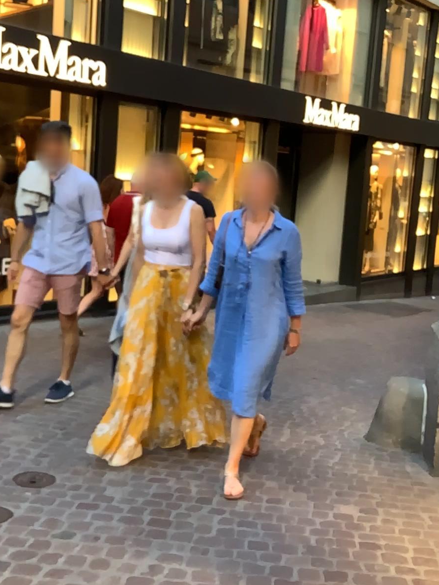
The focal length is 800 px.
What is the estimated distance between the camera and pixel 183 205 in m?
4.17

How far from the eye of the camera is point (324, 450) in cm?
448

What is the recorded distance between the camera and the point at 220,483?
3.82 m

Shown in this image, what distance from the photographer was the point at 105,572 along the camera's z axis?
9.46 feet

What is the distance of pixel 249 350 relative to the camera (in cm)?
394

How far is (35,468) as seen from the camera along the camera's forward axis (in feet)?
12.9

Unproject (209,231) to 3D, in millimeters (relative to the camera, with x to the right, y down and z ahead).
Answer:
(-52, -317, 4119)

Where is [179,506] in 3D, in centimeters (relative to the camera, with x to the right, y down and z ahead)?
(-18, 94, 356)

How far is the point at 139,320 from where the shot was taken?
419 centimetres

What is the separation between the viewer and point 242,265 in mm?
3879

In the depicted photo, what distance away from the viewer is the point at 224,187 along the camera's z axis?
415cm
